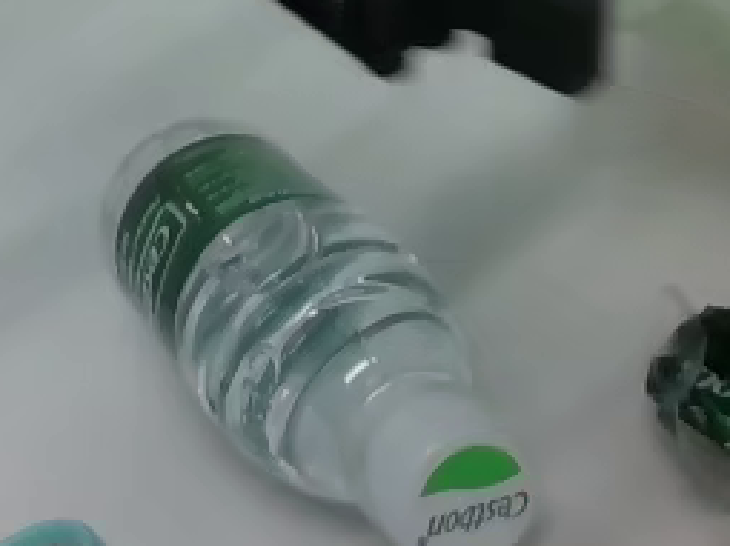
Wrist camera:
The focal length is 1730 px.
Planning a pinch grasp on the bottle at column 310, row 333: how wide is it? about 5.7 centimetres
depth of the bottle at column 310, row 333 about 36.9 centimetres
